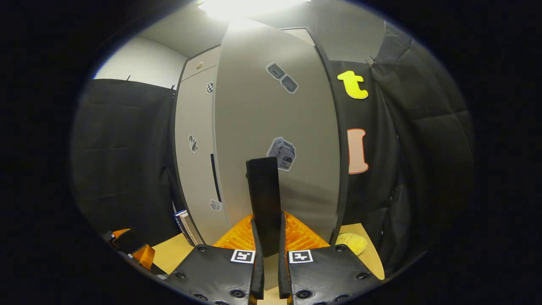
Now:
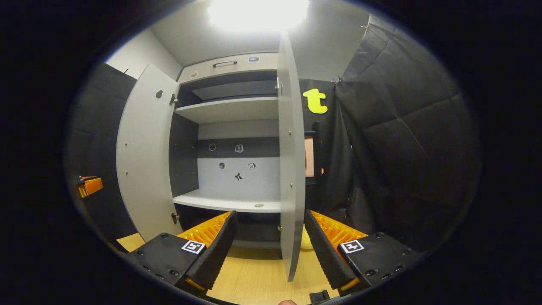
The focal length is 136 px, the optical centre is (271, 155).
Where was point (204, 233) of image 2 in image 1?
on the gripper
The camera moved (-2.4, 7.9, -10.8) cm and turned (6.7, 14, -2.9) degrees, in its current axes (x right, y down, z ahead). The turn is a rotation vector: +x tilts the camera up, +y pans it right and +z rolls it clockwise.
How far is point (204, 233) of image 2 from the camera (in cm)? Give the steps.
In image 1: it moves with the camera, so can't triangulate
Estimated depth ≈ 8.8 cm
